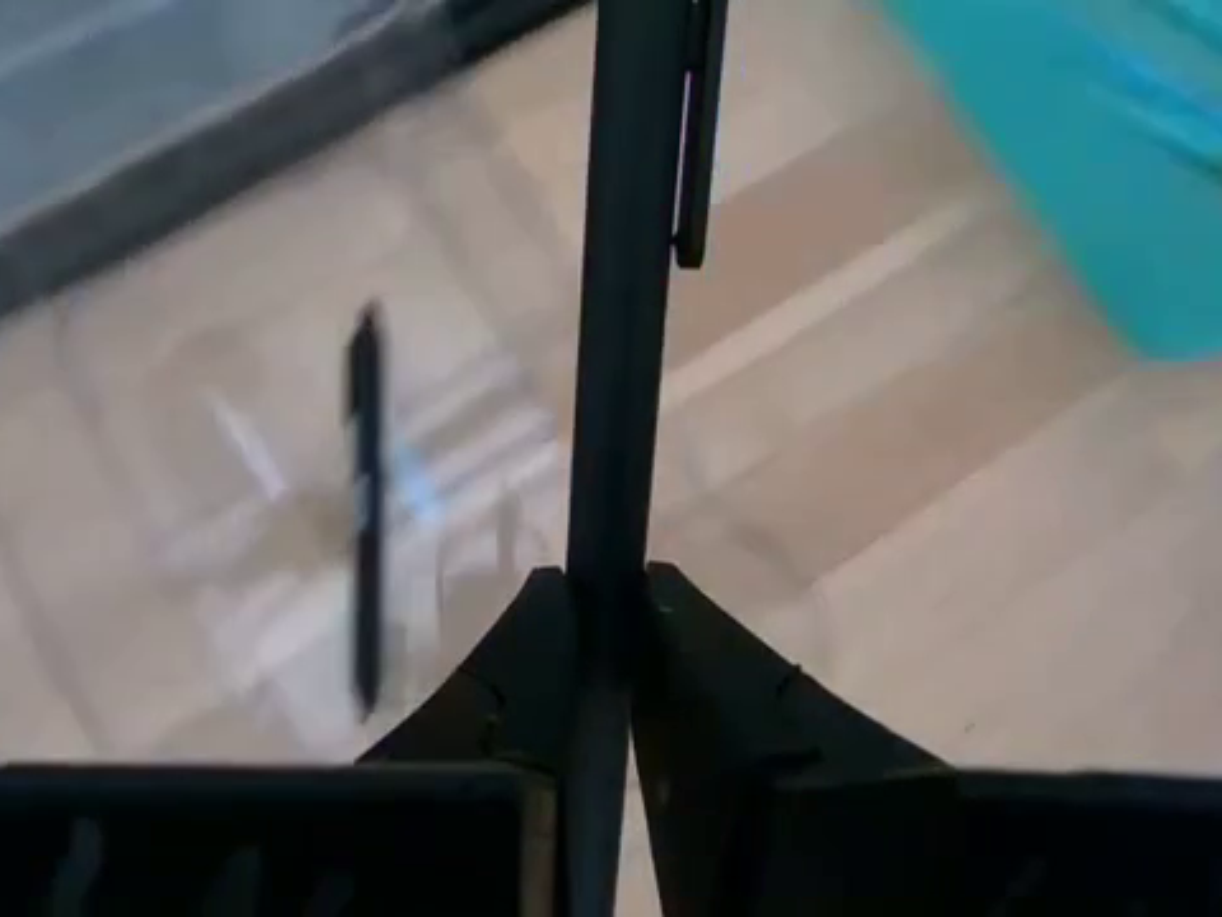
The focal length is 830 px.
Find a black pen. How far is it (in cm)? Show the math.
Location: (367, 416)
Endpoints: (364, 314), (372, 709)
Span in pixels = √((372 − 364)² + (709 − 314)²) = 395 px
Real span ≈ 14.4 cm
Distance = focal length × real span ÷ span in pixels = 830 × 14.4 ÷ 395 = 30.3 cm
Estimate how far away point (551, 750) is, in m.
0.062
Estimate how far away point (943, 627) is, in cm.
30.9
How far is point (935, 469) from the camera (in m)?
0.318
